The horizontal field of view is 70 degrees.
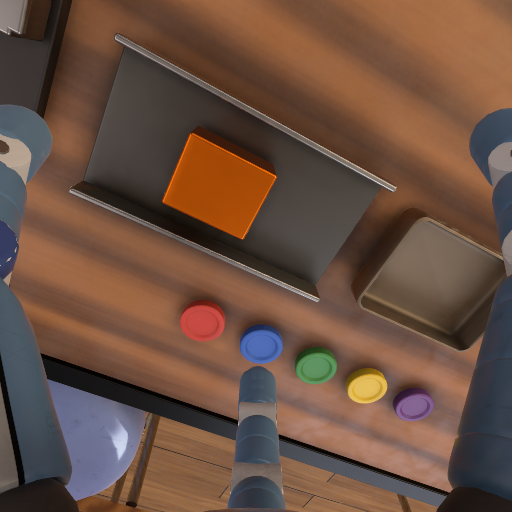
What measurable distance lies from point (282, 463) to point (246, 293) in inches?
69.99

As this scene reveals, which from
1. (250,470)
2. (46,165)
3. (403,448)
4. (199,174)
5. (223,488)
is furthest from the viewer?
(223,488)

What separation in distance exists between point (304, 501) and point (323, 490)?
13.2 cm

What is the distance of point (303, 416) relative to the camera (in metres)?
0.394

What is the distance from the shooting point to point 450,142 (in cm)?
26.9

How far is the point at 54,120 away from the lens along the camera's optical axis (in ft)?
0.846

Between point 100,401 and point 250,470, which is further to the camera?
point 100,401

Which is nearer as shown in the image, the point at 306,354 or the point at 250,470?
the point at 250,470

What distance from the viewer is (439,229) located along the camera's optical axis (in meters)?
0.296

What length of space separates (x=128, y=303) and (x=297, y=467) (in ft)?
5.979

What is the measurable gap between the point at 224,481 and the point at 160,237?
1940mm

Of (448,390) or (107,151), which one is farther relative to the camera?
(448,390)

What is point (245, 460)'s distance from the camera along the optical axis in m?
0.134

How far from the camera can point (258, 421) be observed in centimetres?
15.0

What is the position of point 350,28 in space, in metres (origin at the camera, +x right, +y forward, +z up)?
(0.062, 0.236, 0.149)

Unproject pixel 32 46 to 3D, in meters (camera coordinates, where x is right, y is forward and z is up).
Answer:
(-0.141, 0.227, 0.132)

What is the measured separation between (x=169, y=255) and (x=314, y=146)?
15.0 cm

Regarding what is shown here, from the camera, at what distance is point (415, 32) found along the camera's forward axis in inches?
9.36

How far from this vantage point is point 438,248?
30.4 cm

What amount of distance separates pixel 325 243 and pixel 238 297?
0.305 ft

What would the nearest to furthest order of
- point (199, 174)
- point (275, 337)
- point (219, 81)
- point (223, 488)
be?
point (199, 174)
point (219, 81)
point (275, 337)
point (223, 488)

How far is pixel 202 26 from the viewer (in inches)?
9.23

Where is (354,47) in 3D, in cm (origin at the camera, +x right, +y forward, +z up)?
(6.6, 24.1, 13.9)
